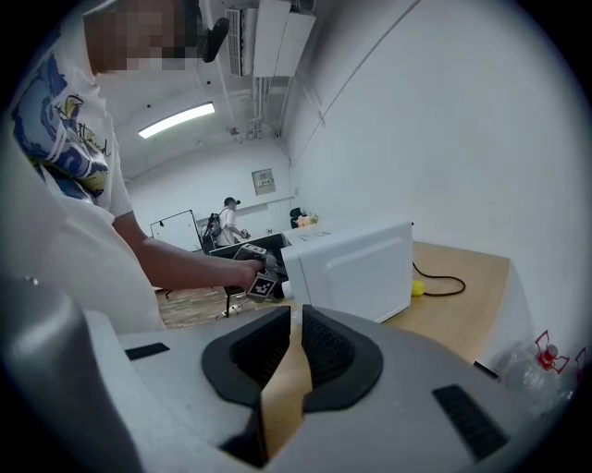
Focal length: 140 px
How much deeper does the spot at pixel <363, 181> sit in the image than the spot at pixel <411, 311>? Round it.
82 cm.
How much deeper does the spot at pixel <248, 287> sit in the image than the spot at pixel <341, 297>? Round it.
4 cm.
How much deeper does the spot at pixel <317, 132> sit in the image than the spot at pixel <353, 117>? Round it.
61 cm.
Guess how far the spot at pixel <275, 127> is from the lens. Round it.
259 cm.
